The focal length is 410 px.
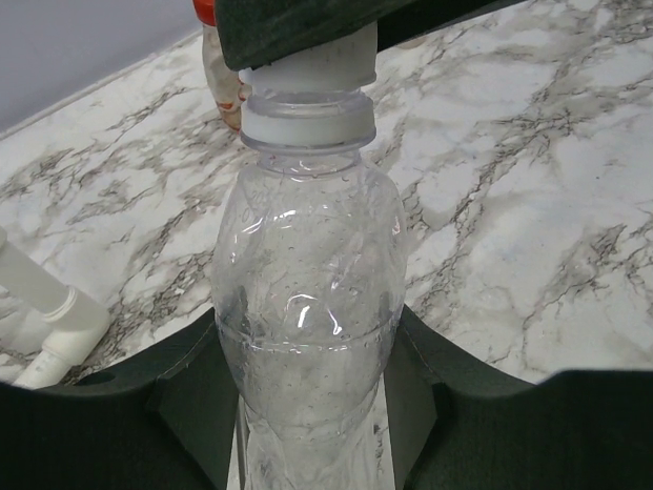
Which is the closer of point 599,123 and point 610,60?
point 599,123

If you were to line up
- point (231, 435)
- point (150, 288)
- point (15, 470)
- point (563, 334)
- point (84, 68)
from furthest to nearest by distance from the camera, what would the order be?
1. point (84, 68)
2. point (150, 288)
3. point (563, 334)
4. point (231, 435)
5. point (15, 470)

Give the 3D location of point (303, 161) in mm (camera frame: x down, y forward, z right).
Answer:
(-18, 91, -5)

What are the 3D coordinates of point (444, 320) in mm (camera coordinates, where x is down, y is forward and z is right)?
(61, 333, 96)

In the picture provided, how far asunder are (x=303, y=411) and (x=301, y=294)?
0.105 ft

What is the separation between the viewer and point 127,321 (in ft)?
1.19

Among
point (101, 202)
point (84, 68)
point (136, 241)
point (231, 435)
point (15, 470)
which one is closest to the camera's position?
point (15, 470)

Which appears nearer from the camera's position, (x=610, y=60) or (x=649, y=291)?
(x=649, y=291)

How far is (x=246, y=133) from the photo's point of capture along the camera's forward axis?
3.62 inches

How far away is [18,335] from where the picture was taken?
1.206 ft

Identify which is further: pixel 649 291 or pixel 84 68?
pixel 84 68

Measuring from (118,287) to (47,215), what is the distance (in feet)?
0.42

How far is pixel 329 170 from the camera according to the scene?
92mm

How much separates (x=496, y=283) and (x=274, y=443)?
280mm

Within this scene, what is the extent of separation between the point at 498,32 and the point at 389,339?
1.624 feet

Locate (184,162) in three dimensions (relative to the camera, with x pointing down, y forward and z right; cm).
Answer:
(-8.7, 43.8, -15.0)

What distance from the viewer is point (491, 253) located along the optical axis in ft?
1.16

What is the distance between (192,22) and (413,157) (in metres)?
0.36

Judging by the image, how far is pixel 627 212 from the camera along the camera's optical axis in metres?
0.36

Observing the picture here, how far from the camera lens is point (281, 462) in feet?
0.38

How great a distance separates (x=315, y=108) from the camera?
87 millimetres

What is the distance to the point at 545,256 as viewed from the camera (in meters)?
0.35

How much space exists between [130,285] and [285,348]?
331 millimetres
